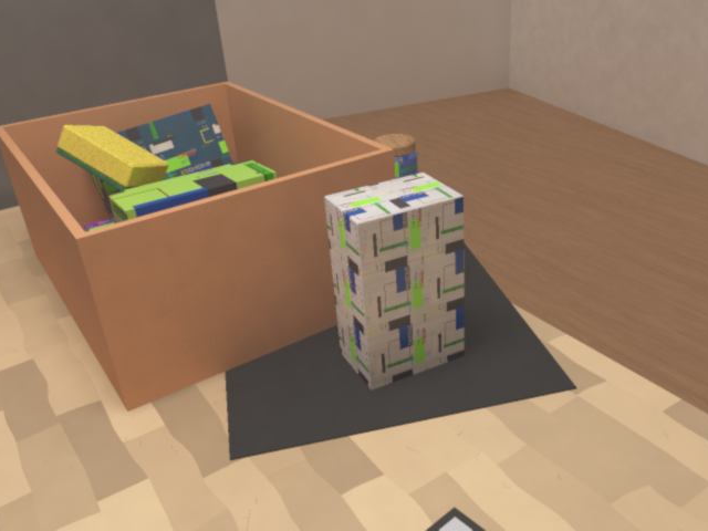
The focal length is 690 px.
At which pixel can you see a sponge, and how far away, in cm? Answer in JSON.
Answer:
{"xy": [110, 156], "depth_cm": 75.6}

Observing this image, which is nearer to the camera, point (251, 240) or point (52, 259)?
point (251, 240)

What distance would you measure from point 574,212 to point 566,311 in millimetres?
740

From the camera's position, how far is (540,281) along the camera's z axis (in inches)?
88.69

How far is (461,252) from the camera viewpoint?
0.602 meters

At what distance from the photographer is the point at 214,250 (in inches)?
24.15

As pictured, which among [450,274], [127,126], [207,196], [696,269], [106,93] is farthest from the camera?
[696,269]

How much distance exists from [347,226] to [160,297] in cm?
17.4

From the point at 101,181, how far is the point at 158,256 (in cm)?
31.1

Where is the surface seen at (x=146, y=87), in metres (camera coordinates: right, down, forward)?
(-0.343, -0.294, 1.172)

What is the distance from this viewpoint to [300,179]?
0.634 meters

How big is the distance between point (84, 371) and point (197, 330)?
14.0 centimetres

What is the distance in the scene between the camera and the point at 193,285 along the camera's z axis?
0.615 m

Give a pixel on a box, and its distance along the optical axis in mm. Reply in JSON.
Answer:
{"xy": [397, 276], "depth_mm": 582}

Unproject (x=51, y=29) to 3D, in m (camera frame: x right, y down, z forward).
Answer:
(-0.452, -0.353, 1.067)

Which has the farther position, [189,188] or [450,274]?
[189,188]

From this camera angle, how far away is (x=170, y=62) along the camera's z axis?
3.863ft

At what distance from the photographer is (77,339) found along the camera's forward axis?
743 millimetres

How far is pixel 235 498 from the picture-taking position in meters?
0.527
